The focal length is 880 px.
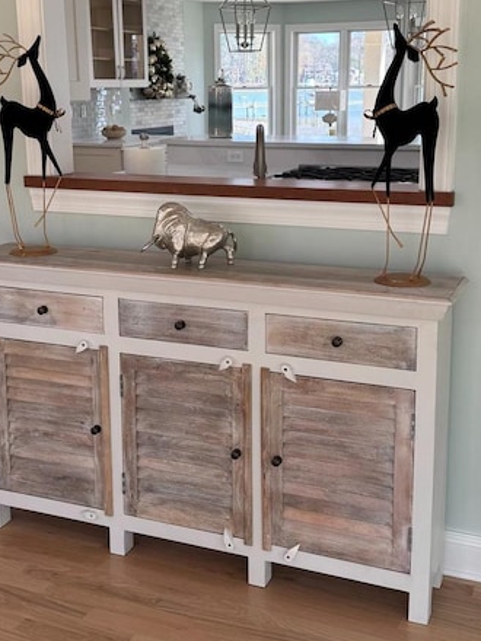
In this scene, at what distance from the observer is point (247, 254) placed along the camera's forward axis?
2904 mm

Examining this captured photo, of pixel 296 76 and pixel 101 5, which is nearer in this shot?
pixel 101 5

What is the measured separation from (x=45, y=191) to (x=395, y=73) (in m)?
1.38

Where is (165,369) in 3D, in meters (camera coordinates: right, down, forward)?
(-0.23, 0.15, 2.70)

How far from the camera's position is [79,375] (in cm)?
282

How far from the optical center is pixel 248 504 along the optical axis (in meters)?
2.66

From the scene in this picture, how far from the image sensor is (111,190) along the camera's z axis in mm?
3039

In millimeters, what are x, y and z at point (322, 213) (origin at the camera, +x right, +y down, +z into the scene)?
(259, -338, 2752)

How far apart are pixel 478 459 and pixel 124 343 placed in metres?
1.14

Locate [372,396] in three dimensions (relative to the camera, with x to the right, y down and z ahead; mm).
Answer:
(365, 209, 2459)

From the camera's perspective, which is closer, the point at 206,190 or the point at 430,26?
the point at 430,26

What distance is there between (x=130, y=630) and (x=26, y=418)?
79cm

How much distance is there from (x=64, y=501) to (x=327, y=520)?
35.6 inches

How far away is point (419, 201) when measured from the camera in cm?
259

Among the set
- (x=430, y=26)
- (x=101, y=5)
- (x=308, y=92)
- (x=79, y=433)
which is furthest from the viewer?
(x=308, y=92)

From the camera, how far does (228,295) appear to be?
2.56 m

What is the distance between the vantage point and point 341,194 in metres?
2.69

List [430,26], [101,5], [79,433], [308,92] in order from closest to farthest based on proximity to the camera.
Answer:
[430,26] < [79,433] < [101,5] < [308,92]

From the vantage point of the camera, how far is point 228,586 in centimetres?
274

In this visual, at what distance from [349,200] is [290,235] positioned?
0.80 ft

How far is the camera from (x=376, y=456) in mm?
2485

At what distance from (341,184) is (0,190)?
1.28 m
